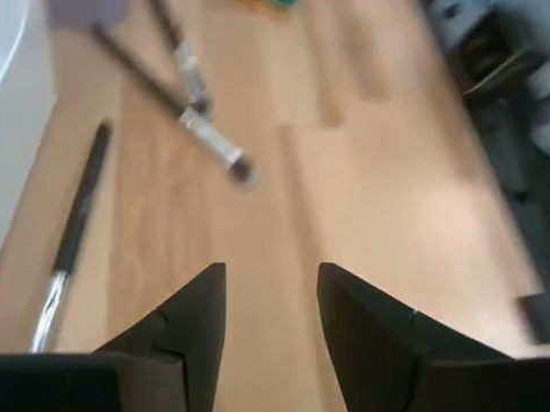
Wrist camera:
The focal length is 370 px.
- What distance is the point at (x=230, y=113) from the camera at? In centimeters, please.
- 21.8 centimeters
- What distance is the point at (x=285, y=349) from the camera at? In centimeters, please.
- 16.6 centimeters
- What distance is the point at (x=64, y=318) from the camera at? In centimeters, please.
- 14.5 centimeters
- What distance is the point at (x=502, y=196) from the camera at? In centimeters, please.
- 25.0 centimeters
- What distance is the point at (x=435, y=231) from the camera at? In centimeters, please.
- 22.1 centimeters
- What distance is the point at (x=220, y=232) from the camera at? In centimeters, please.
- 18.2 centimeters
